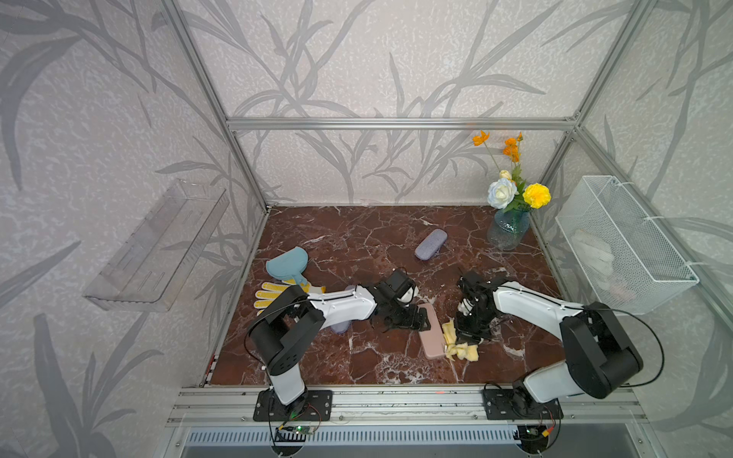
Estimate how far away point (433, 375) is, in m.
0.81
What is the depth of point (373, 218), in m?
1.20
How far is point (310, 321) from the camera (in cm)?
46.6
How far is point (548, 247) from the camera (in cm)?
115.1
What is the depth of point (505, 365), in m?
0.82
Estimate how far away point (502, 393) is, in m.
0.76
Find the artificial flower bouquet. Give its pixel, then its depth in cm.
(521, 199), 86.2 cm
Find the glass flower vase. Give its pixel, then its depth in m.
(507, 228), 1.009 m
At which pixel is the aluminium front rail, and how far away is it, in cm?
(351, 407), 76.8 cm
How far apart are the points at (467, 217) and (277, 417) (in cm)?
95.5
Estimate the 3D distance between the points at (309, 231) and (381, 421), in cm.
71.4
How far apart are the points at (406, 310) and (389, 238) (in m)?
0.39
